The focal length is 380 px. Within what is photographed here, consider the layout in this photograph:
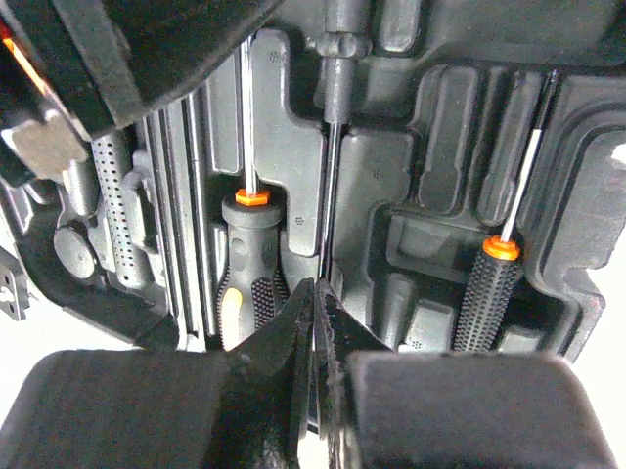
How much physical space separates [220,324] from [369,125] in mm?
116

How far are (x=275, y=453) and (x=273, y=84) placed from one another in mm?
111

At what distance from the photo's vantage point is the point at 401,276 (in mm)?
137

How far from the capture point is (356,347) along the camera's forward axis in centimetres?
8.2

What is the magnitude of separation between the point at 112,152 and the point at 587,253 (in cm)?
19.2

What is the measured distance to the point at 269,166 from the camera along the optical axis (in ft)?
0.47

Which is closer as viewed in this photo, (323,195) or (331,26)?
(331,26)

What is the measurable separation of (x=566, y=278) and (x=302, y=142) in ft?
0.29

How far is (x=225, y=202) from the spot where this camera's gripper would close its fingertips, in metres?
0.05

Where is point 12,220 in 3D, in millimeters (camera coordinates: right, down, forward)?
(-189, -12, 235)

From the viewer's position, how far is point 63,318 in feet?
1.01

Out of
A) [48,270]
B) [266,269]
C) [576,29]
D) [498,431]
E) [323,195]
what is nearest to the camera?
[498,431]

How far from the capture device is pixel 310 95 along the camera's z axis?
13.0 cm

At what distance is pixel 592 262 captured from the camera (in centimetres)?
9.8

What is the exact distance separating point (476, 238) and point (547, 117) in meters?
0.04

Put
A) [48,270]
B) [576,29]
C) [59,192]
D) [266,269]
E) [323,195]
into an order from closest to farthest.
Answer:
[576,29] < [323,195] < [266,269] < [59,192] < [48,270]

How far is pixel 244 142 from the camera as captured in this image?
0.14 metres

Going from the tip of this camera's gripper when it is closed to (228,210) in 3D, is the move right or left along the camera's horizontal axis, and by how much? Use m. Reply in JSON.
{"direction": "left", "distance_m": 0.034}

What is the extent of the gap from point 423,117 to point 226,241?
0.10m

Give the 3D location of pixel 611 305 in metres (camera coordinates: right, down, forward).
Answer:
(0.101, 0.023, 0.130)

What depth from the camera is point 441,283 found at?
135 millimetres

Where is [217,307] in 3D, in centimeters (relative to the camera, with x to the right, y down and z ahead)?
(-4.6, 3.2, 17.8)

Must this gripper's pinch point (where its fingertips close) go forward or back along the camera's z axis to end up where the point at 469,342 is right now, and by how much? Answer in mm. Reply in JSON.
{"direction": "back", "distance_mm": 20}

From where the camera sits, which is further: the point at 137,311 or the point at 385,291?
the point at 137,311

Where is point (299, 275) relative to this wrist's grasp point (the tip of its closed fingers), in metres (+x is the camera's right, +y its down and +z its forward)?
(-0.006, -0.004, 0.009)

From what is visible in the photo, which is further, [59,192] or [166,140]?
[59,192]

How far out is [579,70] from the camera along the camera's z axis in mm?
95
